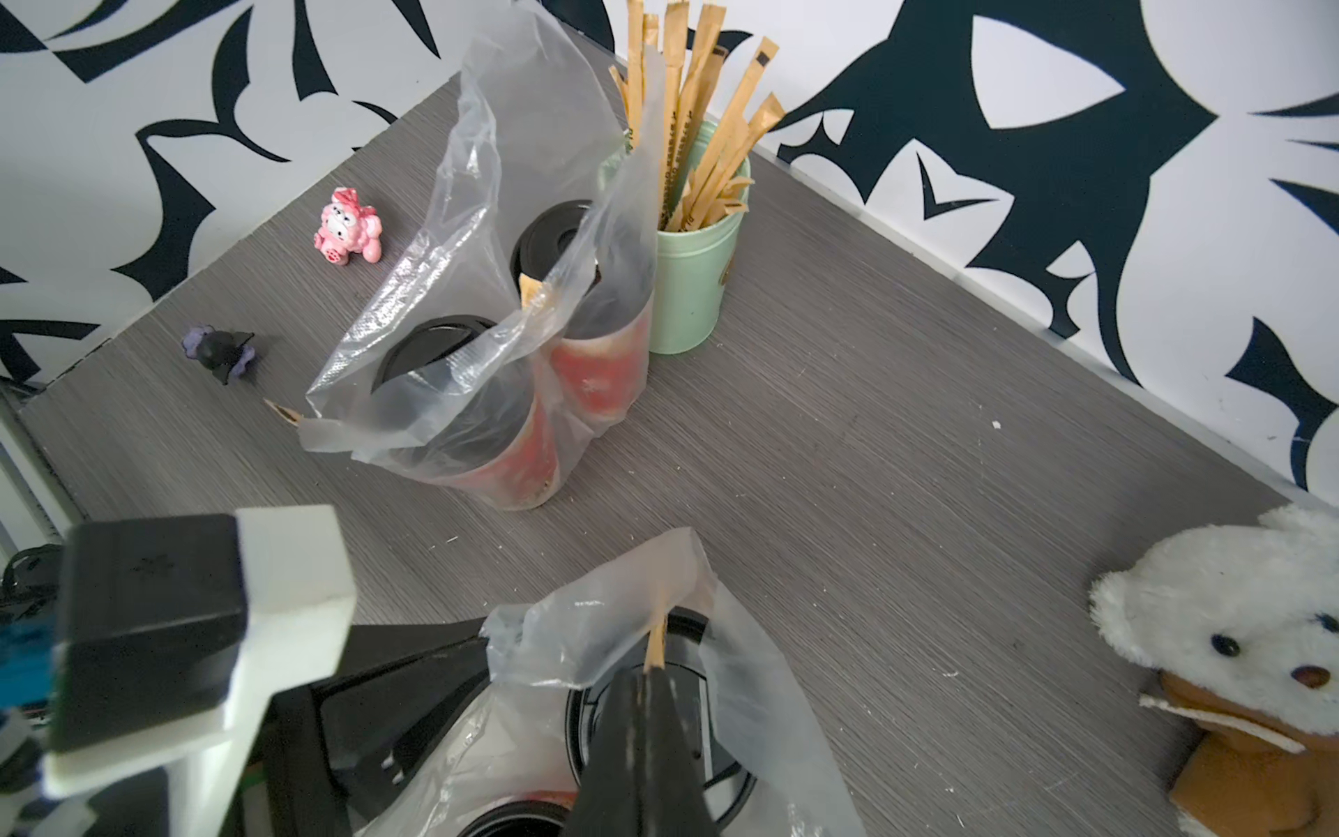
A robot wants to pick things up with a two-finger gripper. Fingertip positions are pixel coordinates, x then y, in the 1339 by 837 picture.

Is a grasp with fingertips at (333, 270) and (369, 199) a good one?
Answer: Yes

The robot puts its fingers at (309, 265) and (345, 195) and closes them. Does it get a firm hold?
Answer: No

